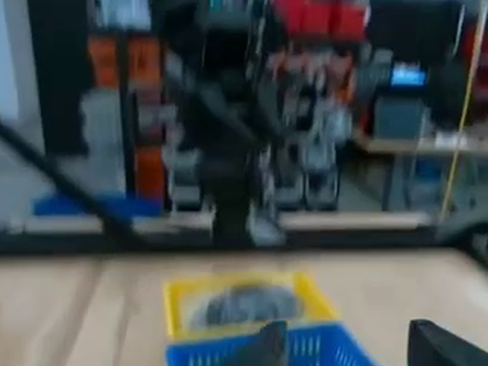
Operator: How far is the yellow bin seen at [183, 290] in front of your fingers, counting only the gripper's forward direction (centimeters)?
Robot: That'd be 35.9 cm.
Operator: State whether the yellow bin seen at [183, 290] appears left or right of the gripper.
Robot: Left!
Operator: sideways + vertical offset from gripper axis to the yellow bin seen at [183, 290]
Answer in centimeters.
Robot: The gripper should go 12.8 cm to the left and 15.1 cm down.
